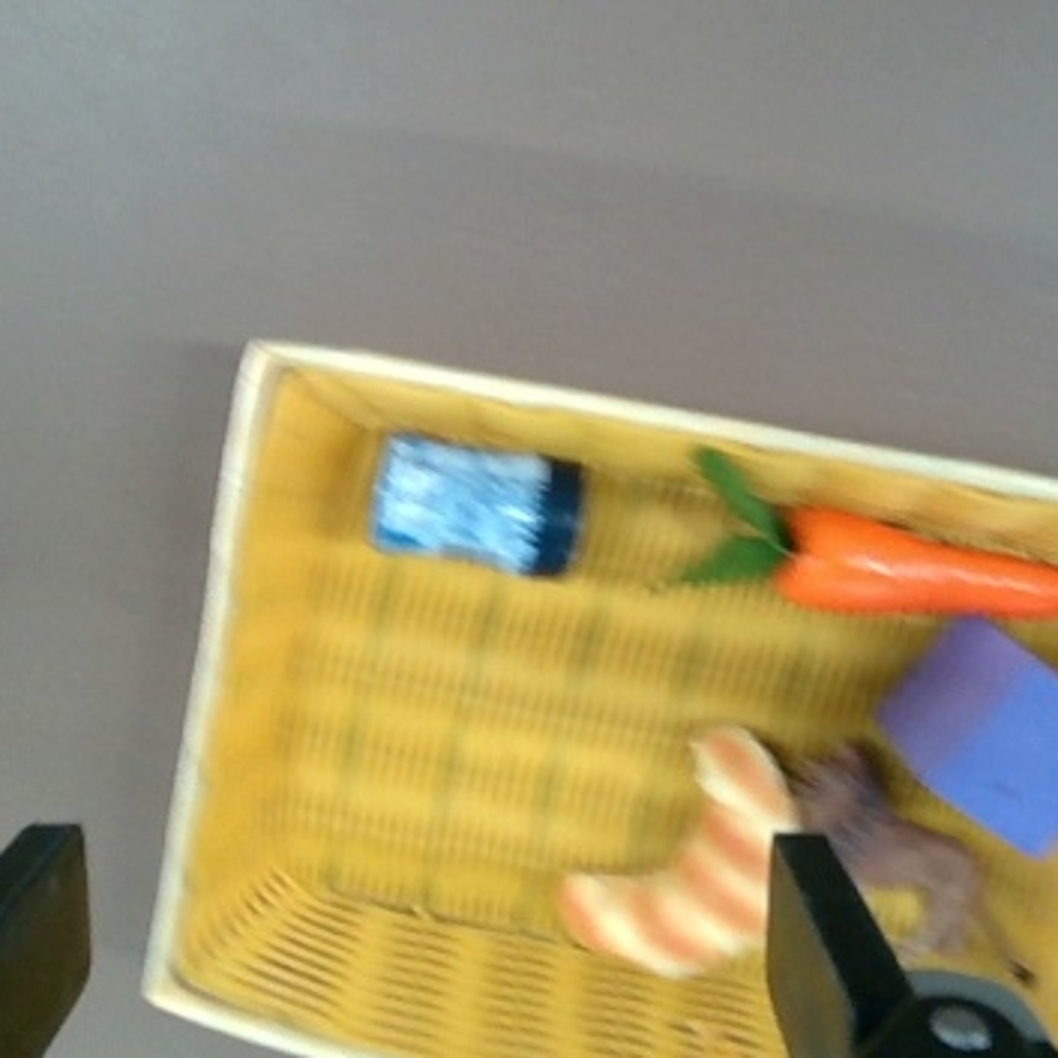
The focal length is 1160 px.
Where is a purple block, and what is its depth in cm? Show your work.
Pixel: (984, 717)
Edges: (953, 802), (1056, 673)
Apparent span = √((1056 − 953)² + (802 − 673)²) = 165 px
True span ≈ 6.2 cm
Distance = focal length × true span / apparent span = 1160 × 6.2 / 165 = 43.6 cm
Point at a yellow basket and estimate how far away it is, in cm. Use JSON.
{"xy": [427, 738], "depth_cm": 50.3}
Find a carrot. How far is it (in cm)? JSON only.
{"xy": [831, 558], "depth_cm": 44.6}
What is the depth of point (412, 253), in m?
0.470
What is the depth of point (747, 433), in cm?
40.6
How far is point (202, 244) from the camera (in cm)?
47.2
